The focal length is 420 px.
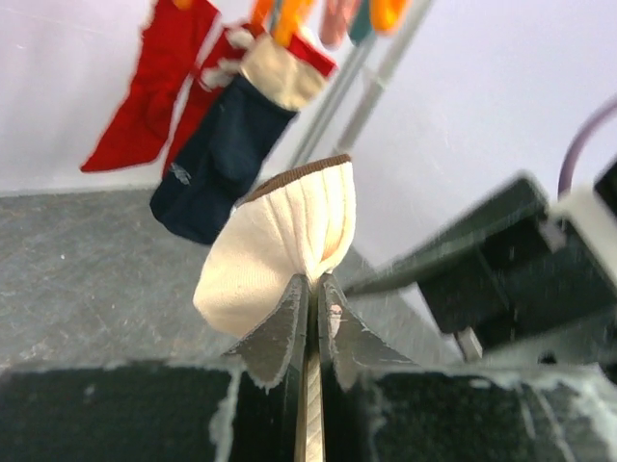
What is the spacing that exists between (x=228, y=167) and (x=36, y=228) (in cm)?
32.3

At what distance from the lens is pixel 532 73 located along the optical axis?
2.247ft

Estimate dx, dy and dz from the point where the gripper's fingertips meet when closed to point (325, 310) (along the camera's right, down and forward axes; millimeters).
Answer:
(2, 1, -43)

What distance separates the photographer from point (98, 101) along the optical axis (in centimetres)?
59.6

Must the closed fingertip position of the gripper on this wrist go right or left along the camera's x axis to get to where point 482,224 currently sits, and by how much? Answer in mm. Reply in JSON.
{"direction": "right", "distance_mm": 95}

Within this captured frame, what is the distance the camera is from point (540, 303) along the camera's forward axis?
22.4 centimetres

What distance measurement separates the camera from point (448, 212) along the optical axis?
80.4 centimetres

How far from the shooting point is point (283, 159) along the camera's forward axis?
0.984 m

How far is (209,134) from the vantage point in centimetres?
40.3

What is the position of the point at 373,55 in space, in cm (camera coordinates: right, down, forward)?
(13.6, -36.6, 86.2)

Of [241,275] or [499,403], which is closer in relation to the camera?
[499,403]

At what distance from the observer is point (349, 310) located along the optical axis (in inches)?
4.20

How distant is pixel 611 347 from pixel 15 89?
64.3cm

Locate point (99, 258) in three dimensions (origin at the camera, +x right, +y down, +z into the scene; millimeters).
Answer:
(-279, 37, 562)

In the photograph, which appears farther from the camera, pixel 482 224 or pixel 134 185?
pixel 134 185

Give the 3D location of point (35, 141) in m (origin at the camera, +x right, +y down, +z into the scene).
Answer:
(-0.373, -0.123, 0.575)

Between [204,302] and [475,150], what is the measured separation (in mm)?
709

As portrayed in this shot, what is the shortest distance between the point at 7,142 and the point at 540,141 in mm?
800

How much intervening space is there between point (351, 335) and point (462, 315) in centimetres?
18.5

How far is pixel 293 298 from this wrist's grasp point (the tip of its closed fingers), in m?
0.034

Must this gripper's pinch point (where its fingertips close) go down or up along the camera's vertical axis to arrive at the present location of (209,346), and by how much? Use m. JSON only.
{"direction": "down", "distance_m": 0.129}

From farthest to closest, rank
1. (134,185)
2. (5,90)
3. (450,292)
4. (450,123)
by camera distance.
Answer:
(450,123)
(134,185)
(5,90)
(450,292)

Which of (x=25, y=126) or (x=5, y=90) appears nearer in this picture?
(x=5, y=90)

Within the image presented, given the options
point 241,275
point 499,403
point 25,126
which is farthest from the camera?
point 25,126

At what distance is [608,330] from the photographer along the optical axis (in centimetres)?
19.4

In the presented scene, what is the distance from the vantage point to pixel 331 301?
11.2 cm

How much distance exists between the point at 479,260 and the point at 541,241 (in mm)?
35
